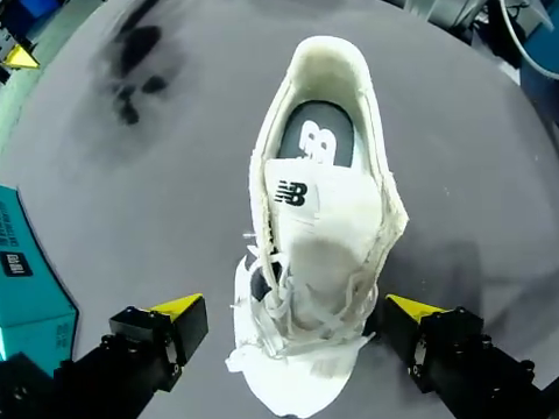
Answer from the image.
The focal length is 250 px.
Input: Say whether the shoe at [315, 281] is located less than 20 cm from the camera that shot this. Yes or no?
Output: Yes.
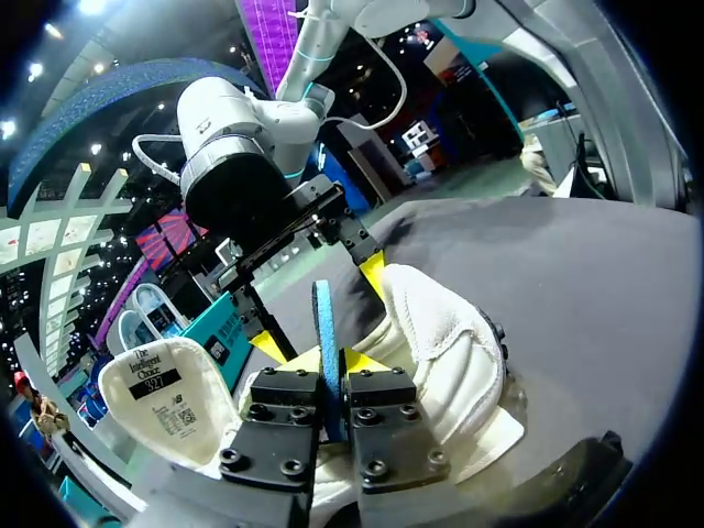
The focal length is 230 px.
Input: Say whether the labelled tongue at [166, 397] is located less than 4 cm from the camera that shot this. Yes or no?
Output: No.
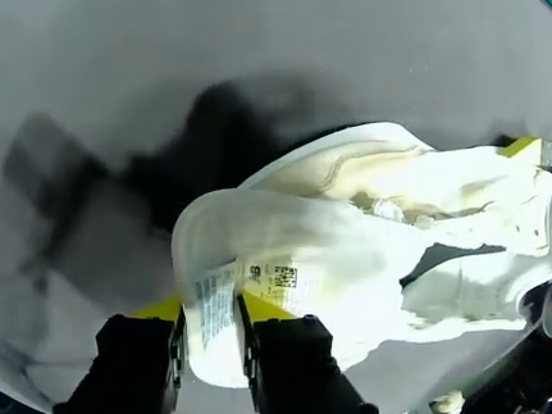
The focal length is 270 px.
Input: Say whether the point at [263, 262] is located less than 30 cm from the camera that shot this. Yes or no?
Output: Yes.
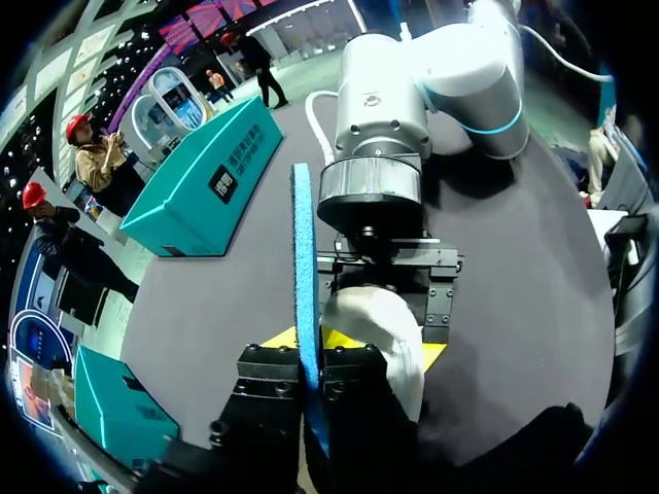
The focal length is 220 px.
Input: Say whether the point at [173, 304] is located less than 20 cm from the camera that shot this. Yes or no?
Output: No.
